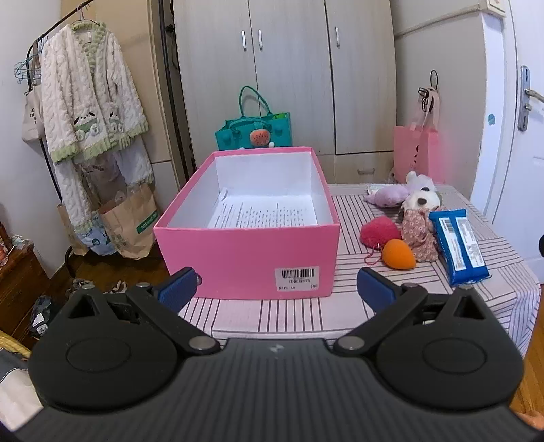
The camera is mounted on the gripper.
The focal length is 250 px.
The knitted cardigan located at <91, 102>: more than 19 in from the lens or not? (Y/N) Y.
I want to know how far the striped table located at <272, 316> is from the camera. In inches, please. ~11.1 in.
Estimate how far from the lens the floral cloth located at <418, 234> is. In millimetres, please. ~332 mm.
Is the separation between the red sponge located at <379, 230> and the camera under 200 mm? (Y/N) N.
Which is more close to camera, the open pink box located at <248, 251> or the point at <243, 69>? The open pink box located at <248, 251>.
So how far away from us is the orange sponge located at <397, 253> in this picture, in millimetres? ~318 mm.
